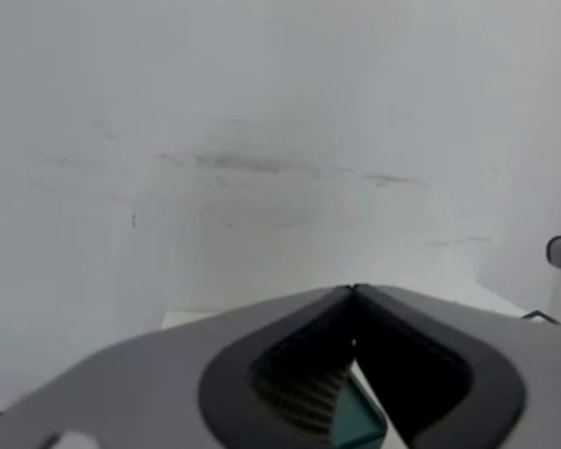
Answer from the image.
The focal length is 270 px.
Query: Pixel [334, 169] and pixel [545, 268]: which is further from the camera?
Result: pixel [545, 268]
Query: Pixel [112, 263] and pixel [439, 169]: which is further from the camera?
Result: pixel [439, 169]
Query: Pixel [558, 311] and pixel [203, 70]: which is further from the camera?
Result: pixel [558, 311]
Query: From where this photo was taken, how far away is pixel [247, 178], in m?
Result: 0.448
